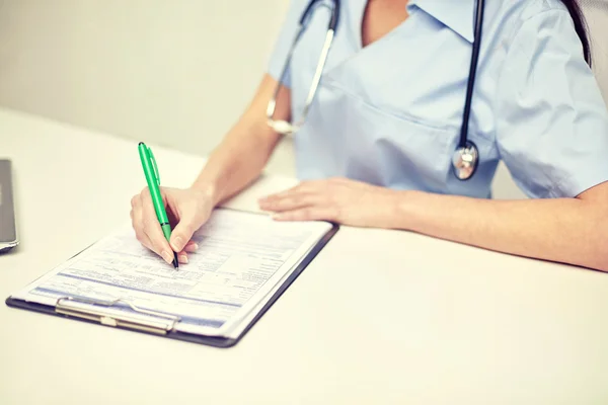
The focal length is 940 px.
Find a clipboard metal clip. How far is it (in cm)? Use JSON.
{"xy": [117, 319], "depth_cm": 90.0}
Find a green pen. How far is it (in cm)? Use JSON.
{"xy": [155, 191], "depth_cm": 104.1}
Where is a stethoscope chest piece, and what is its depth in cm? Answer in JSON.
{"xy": [465, 161], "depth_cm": 116.4}
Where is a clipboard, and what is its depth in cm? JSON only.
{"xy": [160, 318], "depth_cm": 89.7}
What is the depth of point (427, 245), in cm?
108.3
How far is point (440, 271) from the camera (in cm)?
101.9
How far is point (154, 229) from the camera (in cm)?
102.0
